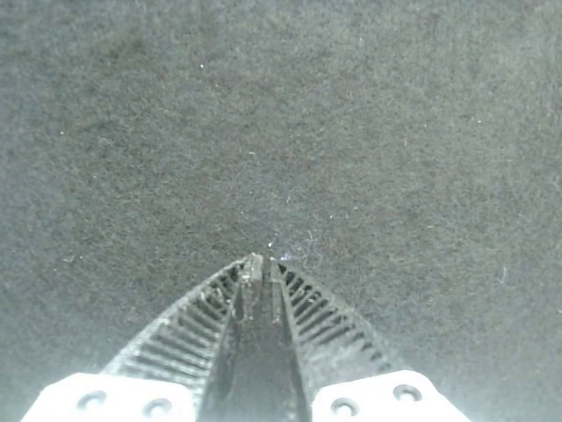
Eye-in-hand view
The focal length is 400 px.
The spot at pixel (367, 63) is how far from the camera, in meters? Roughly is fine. 0.15 m
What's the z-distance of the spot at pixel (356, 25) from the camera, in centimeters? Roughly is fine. 16 cm
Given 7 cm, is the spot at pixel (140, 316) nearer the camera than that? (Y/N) N
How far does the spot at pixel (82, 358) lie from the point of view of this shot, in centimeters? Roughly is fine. 14 cm
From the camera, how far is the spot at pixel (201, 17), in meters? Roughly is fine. 0.16 m
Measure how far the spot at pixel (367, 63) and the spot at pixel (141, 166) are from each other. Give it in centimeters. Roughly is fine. 9 cm
